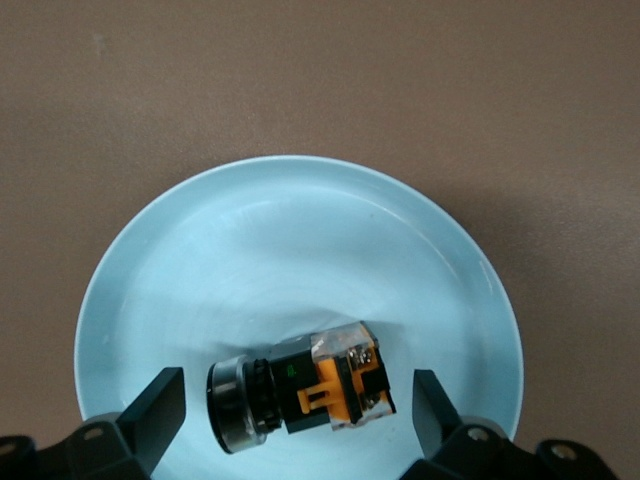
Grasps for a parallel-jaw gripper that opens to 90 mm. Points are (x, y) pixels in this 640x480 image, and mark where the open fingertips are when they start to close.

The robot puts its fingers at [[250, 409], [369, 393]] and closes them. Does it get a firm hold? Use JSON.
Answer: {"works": false, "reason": "too_narrow"}

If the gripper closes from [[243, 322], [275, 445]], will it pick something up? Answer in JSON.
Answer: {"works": true}

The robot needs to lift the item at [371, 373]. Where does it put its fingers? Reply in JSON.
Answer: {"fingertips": [[290, 318], [318, 440]]}

